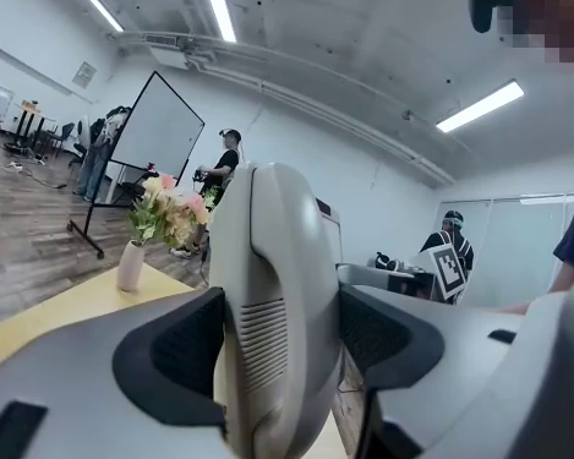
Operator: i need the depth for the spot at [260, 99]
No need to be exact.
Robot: roughly 3.1 m
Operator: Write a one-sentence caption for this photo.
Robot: A gripper's view of a pale plastic object held up close, in a bright workspace with people in the background.
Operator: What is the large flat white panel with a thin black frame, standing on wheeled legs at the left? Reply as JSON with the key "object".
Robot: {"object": "whiteboard"}
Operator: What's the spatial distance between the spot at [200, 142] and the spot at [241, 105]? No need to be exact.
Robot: roughly 1.1 m
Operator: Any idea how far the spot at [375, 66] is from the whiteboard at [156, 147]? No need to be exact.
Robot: roughly 3.6 m
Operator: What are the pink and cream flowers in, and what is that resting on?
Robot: In a vase on a yellow tabletop
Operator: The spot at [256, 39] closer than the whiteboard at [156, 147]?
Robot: no
